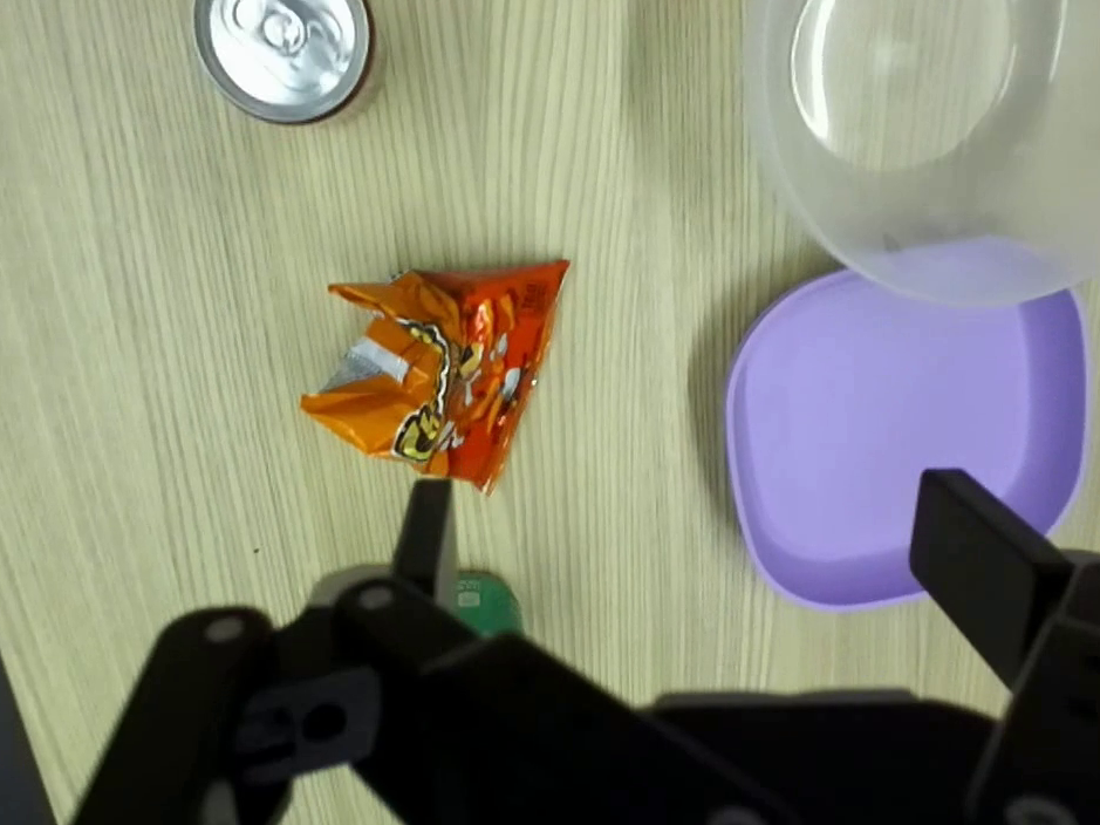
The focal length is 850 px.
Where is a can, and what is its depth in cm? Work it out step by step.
Position in the image: (285, 48)
Edge pixels: (203, 62), (371, 62)
Span in pixels = 371 − 203 = 168 px
Real span ≈ 5.3 cm
Distance = focal length × real span ÷ span in pixels = 850 × 5.3 ÷ 168 = 26.8 cm
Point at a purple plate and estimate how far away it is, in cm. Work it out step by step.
Position in the image: (894, 384)
Edge pixels: (726, 440), (1085, 440)
Span in pixels = 1085 − 726 = 359 px
Real span ≈ 18.4 cm
Distance = focal length × real span ÷ span in pixels = 850 × 18.4 ÷ 359 = 43.6 cm
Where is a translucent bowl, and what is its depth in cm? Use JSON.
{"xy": [992, 133], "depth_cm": 40.7}
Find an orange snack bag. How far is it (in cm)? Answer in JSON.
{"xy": [419, 400], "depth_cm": 36.5}
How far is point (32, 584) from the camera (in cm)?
42.5
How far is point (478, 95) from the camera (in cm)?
37.7
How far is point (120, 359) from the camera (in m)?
0.396
